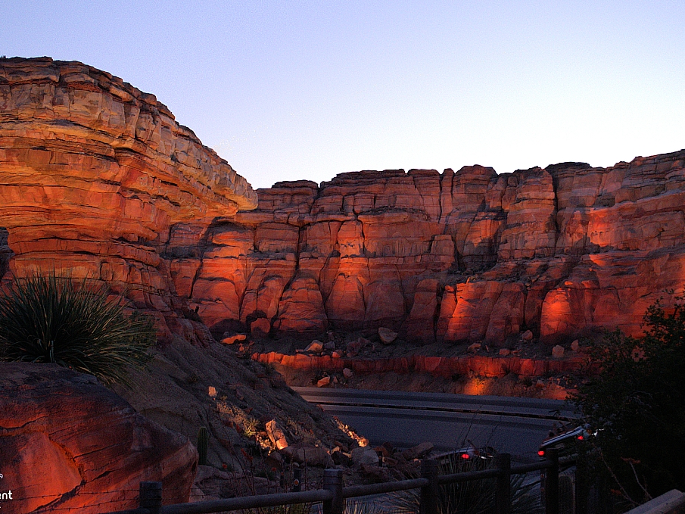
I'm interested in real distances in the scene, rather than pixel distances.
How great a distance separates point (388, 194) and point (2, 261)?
2857 cm

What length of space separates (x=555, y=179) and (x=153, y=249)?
3428 cm

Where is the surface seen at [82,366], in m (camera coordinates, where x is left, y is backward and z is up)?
(3.62, -8.88, -1.51)

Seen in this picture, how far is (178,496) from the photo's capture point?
252 inches

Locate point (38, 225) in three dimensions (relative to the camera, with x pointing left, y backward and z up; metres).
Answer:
(6.91, -14.51, 0.72)

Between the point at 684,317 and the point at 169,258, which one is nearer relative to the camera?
the point at 684,317

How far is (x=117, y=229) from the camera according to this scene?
15101 mm

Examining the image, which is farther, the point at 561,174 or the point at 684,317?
the point at 561,174

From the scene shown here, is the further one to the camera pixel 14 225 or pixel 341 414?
pixel 341 414

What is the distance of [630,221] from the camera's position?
38.1 metres

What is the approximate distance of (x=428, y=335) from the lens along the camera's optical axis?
4183cm

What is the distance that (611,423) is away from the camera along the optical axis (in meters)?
8.93

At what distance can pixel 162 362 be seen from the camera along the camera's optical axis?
1356 cm

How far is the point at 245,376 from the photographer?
16961mm

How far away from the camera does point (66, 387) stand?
5.75 m

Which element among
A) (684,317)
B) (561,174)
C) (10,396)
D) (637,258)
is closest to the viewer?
(10,396)

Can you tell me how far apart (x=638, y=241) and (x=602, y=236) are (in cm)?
236

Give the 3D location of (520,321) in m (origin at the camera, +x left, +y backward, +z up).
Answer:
(-10.76, -38.72, -3.89)

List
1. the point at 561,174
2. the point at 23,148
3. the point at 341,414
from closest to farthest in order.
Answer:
the point at 23,148
the point at 341,414
the point at 561,174

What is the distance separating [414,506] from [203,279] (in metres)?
42.0

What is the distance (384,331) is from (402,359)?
13.0 ft

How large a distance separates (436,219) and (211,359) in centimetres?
3291

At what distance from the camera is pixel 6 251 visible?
91.8 feet
